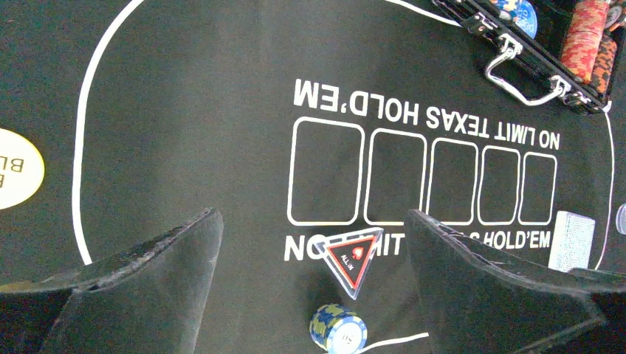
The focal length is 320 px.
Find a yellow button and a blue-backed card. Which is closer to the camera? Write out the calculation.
Yellow button: pixel (18, 168), depth ~ 19.6 cm
Blue-backed card: pixel (572, 240), depth ~ 45.1 cm
Depths: 19.6 < 45.1
Closer to the camera: yellow button
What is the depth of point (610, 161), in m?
0.488
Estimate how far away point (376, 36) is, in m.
0.300
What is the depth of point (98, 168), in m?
0.215
